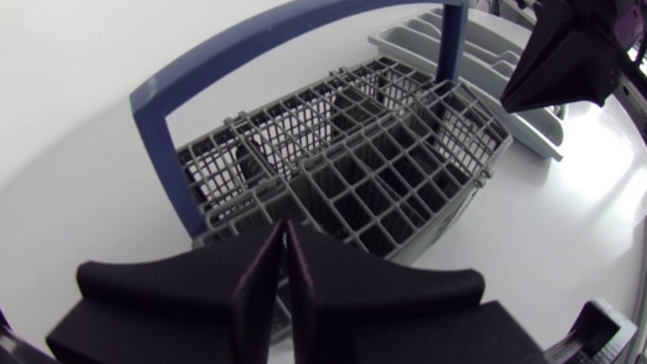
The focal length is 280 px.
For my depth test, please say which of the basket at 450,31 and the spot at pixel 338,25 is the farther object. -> the spot at pixel 338,25
